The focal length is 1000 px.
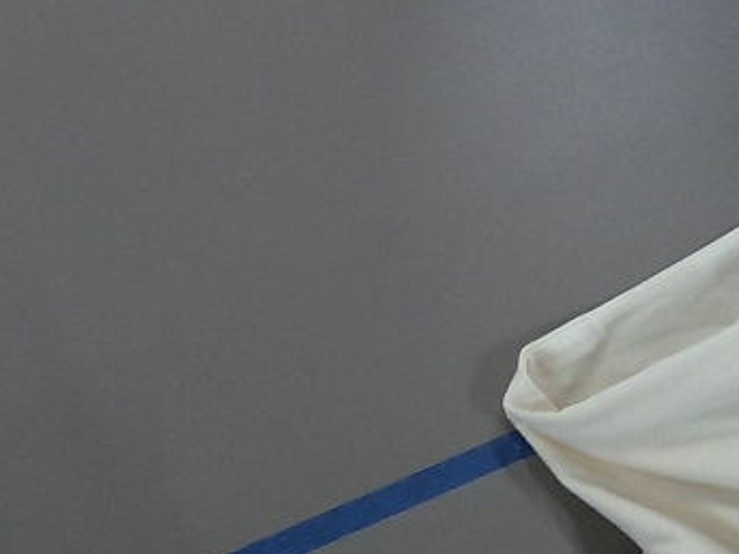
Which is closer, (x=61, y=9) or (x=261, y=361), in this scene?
(x=261, y=361)

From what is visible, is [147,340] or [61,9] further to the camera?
[61,9]

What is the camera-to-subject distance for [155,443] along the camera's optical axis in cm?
34.8

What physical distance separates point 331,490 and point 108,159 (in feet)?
0.488

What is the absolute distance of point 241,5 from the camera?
39.7 centimetres

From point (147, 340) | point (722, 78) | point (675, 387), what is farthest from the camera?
point (722, 78)

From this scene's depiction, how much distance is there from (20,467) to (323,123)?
0.162 meters

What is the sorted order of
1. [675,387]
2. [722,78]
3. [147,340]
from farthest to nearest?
[722,78] > [147,340] > [675,387]

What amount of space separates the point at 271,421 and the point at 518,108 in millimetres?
150

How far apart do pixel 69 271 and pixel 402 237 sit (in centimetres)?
12.1

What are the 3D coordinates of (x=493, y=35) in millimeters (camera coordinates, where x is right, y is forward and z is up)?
(49, 389, 95)

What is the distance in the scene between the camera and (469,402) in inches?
13.74

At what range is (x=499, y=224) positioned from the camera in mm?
368

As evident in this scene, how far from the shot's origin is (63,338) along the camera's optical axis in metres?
0.360

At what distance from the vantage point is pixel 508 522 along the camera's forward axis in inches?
13.26

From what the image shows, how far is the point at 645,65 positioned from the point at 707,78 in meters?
0.025

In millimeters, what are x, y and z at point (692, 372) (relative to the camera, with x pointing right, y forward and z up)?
(110, 337, -33)

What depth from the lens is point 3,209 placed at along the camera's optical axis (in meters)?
0.375

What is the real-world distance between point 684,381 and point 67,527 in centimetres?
21.2

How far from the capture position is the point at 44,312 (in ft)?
1.192

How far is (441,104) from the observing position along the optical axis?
381mm

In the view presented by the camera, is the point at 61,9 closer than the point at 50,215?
No

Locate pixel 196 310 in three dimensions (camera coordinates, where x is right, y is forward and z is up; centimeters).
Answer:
(-6.1, 36.1, -1.2)
